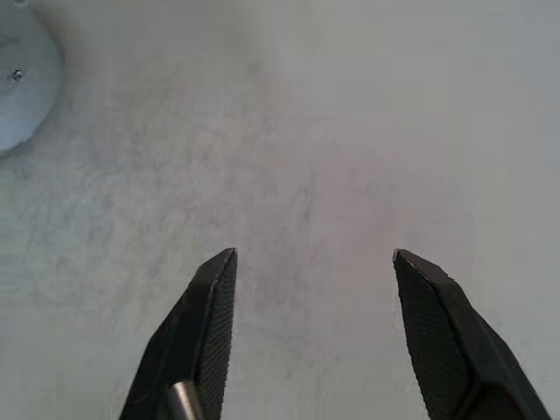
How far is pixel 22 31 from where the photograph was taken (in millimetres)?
162

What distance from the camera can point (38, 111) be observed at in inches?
6.70

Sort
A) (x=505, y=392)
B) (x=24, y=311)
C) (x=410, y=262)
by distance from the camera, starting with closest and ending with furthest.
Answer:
(x=505, y=392)
(x=410, y=262)
(x=24, y=311)

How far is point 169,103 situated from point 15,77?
0.227 ft

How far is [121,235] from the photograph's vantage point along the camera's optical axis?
0.161 metres

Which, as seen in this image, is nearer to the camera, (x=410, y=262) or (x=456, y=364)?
(x=456, y=364)

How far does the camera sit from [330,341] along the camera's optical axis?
0.144 m

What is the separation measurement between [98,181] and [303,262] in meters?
0.107

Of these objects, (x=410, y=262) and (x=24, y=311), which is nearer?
(x=410, y=262)

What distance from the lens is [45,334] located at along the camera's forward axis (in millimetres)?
145

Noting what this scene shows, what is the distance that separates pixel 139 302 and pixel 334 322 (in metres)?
0.086

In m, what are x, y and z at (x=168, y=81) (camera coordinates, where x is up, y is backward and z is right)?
(0.067, -0.183, -0.058)

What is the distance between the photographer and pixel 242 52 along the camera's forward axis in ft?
0.616

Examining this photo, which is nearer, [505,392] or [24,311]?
[505,392]

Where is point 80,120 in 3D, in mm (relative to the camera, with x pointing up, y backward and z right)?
(45, -177, -102)

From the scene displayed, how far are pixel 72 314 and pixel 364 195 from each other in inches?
5.69

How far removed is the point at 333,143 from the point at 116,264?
0.120 metres

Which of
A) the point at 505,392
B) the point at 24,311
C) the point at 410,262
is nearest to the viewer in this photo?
the point at 505,392

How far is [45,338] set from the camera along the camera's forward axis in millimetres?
145

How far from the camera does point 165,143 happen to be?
6.88 inches

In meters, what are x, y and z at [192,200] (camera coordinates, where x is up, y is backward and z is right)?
(0.004, -0.167, -0.041)

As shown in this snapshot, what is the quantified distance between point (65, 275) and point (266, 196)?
0.099 metres

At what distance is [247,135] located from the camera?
0.582 feet
